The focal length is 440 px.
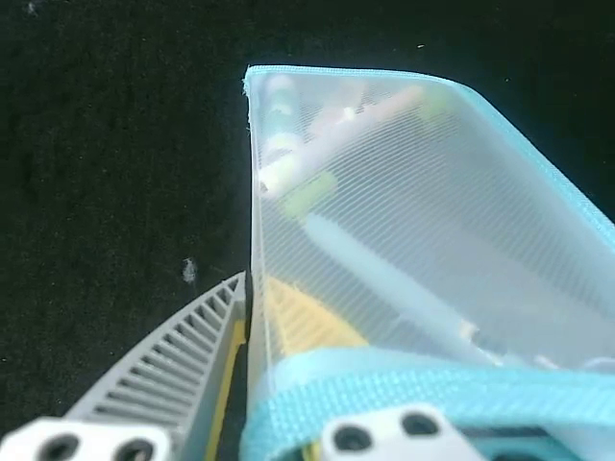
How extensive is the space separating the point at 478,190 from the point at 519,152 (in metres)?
0.032

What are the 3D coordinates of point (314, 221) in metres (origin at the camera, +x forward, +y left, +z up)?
(0.229, -0.009, 0.002)

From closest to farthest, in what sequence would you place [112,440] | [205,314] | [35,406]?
[112,440] → [205,314] → [35,406]

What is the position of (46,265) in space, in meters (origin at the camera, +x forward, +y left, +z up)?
(0.233, 0.133, -0.021)

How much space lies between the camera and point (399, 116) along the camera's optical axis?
0.262 meters

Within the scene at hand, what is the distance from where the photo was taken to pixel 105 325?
0.229 metres

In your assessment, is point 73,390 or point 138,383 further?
point 73,390

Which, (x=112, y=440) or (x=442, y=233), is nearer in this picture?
(x=112, y=440)

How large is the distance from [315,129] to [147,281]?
12.6 cm

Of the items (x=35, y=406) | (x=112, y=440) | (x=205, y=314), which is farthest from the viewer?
(x=35, y=406)

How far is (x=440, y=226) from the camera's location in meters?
0.233

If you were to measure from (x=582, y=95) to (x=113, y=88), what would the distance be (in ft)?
0.912

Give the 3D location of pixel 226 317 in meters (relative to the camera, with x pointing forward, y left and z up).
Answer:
(0.111, 0.018, -0.023)

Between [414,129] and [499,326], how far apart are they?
0.118 metres

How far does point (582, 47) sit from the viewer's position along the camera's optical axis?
0.272m

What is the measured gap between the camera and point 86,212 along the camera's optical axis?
0.237 meters

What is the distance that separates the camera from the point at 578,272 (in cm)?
22.6

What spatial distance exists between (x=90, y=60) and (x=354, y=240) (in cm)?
18.1

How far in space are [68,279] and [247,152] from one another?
4.59 inches

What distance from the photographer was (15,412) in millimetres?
223

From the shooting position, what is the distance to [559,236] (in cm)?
22.9

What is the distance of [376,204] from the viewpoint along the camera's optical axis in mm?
235

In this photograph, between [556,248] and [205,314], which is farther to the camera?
[556,248]
